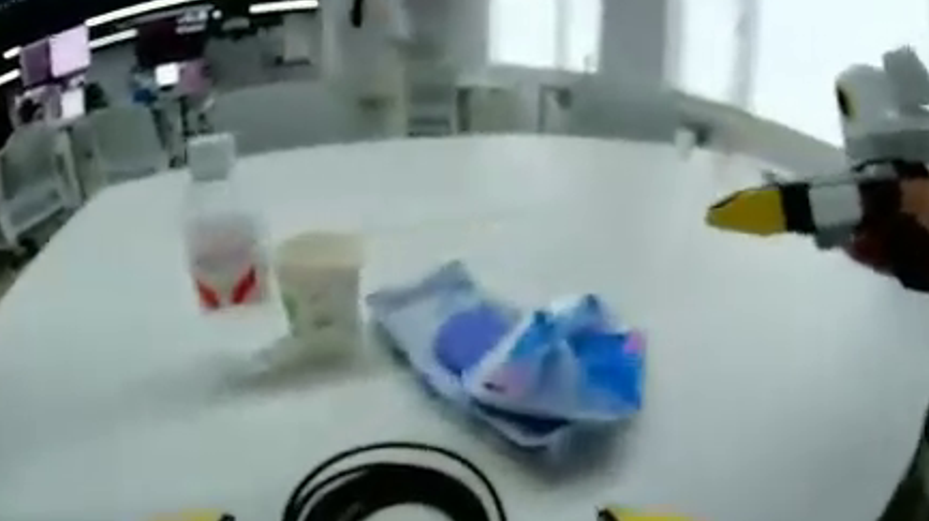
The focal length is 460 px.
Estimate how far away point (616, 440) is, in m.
0.272
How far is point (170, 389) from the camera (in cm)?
32.2
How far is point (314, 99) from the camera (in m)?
1.300
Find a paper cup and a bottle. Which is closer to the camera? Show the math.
Paper cup: at (318, 262), depth ≈ 32.2 cm
Bottle: at (226, 262), depth ≈ 28.0 cm
Compare the depths: 28.0 < 32.2
Closer: bottle
